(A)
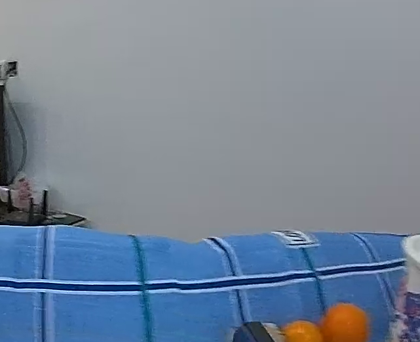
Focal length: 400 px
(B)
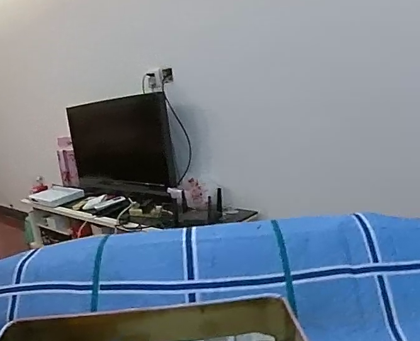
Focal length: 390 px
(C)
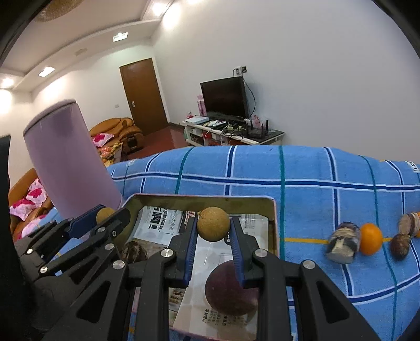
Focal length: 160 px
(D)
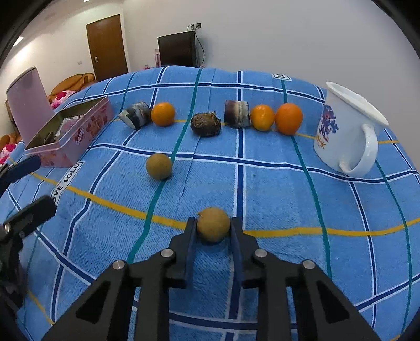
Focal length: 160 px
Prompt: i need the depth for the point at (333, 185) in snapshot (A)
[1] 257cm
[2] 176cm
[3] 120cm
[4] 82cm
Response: [3] 120cm

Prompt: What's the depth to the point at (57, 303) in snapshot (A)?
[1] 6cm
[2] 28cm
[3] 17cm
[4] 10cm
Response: [2] 28cm

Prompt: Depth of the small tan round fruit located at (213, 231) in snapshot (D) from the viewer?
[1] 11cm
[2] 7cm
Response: [1] 11cm

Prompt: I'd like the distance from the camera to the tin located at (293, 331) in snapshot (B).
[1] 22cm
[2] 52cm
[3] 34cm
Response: [1] 22cm

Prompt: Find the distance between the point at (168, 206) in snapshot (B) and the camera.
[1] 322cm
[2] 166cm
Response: [2] 166cm

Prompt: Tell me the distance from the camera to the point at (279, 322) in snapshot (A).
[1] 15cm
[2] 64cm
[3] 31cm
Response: [3] 31cm

